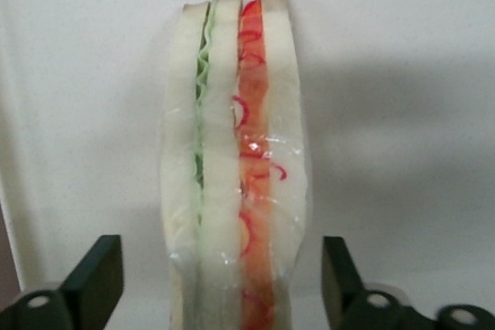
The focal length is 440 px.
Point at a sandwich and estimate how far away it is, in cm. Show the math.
Location: (232, 172)
Endpoints: (161, 188), (309, 181)
Size in pixels = sqrt((309 - 161)^2 + (188 - 181)^2) = 148 px
Real size: about 4.7 cm
Depth = focal length * real size / size in pixels = 440 * 4.7 / 148 = 14.0 cm
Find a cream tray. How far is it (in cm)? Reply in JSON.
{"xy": [457, 2], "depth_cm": 19.5}
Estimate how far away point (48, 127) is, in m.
0.212
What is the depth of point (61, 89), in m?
0.208
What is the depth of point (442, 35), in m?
0.198
